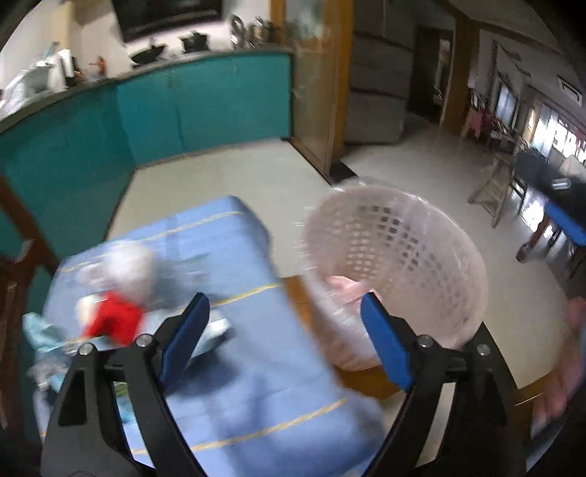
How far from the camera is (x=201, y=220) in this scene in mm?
360

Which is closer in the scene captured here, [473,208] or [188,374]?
[188,374]

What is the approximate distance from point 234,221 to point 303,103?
4.437 ft

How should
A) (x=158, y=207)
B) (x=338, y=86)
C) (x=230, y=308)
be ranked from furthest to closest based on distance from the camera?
(x=158, y=207) → (x=338, y=86) → (x=230, y=308)

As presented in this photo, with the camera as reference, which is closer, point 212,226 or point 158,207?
point 212,226

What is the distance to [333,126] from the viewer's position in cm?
113.0

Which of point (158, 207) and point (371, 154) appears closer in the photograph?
point (158, 207)

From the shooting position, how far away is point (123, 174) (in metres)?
1.206

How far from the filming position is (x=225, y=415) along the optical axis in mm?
159

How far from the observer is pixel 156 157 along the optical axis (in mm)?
1457

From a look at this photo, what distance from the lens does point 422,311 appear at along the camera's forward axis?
33.5cm

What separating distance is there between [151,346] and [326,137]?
133.5 cm

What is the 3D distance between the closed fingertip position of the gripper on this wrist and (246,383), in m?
0.127

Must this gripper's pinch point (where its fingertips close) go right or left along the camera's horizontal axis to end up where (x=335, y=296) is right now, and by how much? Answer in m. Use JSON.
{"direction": "right", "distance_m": 0.049}

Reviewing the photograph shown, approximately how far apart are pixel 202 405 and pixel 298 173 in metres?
1.353

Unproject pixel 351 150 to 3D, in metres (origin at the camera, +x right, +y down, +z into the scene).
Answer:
(0.548, -0.698, 1.673)

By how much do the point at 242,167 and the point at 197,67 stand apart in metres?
0.804

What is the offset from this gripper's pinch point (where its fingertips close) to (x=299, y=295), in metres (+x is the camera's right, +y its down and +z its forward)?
(0.036, 0.096, 0.354)

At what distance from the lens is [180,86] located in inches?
45.87

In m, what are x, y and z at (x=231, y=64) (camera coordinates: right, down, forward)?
(-0.356, -1.172, 1.180)

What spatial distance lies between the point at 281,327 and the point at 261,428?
113mm

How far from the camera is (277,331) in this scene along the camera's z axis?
226 millimetres

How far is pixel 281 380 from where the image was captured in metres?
0.187

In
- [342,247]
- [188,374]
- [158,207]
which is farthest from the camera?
[158,207]

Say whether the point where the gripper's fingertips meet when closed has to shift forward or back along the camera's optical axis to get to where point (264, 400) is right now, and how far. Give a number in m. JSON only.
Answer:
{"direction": "forward", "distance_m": 0.042}

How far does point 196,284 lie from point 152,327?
115 millimetres

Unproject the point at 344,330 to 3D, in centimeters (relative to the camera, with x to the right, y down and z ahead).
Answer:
(5.7, 8.9, 19.4)
